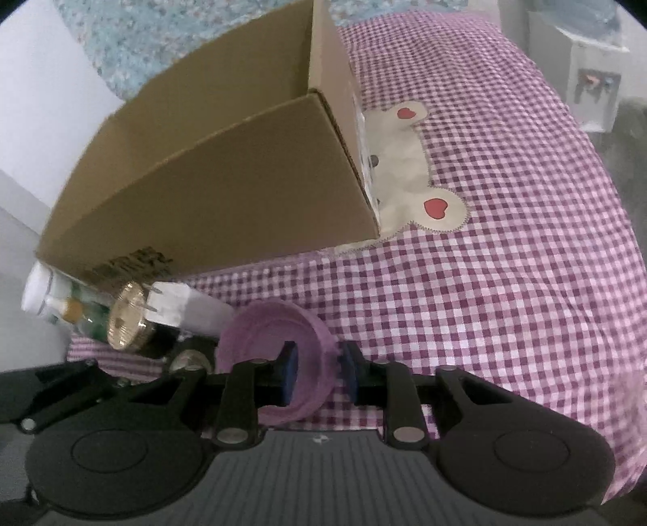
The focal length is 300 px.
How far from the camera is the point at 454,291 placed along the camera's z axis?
0.178 meters

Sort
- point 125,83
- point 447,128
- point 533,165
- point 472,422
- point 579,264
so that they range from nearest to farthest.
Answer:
1. point 472,422
2. point 579,264
3. point 533,165
4. point 447,128
5. point 125,83

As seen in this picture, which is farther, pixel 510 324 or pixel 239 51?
pixel 239 51

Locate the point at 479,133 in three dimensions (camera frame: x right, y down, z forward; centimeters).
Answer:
(13.6, -12.3, 21.1)

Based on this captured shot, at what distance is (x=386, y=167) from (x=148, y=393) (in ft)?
0.758

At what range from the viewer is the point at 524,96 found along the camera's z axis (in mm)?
208

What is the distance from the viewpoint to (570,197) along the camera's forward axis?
0.541ft

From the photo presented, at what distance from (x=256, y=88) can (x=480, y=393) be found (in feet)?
1.056

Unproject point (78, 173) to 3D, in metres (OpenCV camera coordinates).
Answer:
(-0.251, -0.108, 0.223)

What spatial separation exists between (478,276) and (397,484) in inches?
6.45

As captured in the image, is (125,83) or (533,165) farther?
(125,83)

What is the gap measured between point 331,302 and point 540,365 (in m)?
0.146

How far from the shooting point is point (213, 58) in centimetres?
22.9

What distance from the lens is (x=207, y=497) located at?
37 mm

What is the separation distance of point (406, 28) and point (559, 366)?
0.474 metres

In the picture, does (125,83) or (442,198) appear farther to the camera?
(125,83)

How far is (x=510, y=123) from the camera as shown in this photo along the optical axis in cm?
20.3

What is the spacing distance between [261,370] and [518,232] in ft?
0.605

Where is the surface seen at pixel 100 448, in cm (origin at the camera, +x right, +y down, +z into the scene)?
(-4.3, 3.4, 4.0)

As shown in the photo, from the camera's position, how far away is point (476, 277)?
6.91 inches

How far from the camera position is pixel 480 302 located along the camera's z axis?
0.169 m

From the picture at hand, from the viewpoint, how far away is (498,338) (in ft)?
0.522

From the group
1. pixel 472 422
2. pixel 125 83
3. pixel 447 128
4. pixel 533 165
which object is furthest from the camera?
pixel 125 83
